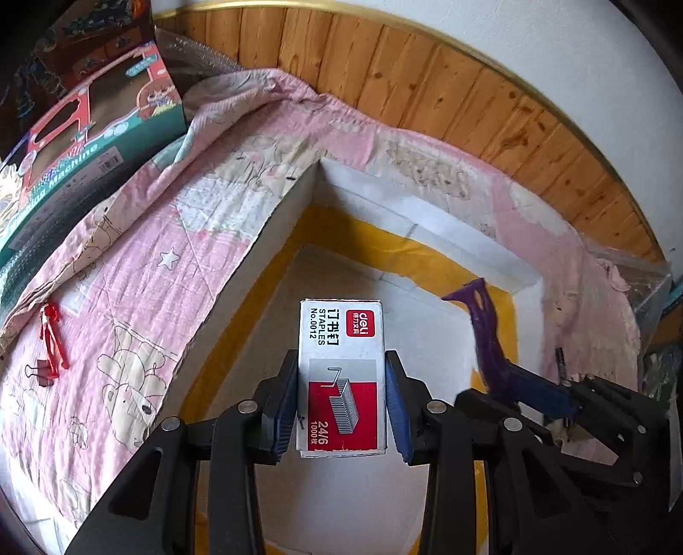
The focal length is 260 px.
**Determine the distance from the box seen at (427, 239) to the spot at pixel (503, 204). (in cm)**
35.7 cm

**Which is at less depth: the spot at pixel (173, 328) or the spot at pixel (269, 419)?**
the spot at pixel (269, 419)

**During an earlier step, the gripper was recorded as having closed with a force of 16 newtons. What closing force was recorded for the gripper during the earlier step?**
The recorded closing force was 16 newtons.

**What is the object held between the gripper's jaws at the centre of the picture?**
It is a small red and white box of Deli staples.

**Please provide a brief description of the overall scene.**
A black gripper holds a small package above an open, shallow container lined along its edges with yellow tape. The container rests on a pink quilted fabric decorated with cartoon animals and stars. Wooden panelling and a pale surface appear in the background, and other items lie around the edges of the view.

**What's the range from the camera to the box seen at (427, 239) in cm?**
21.2 cm

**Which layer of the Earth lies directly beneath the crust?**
The mantle lies directly beneath the Earth's crust.

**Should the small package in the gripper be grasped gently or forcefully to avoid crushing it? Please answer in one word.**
Gently

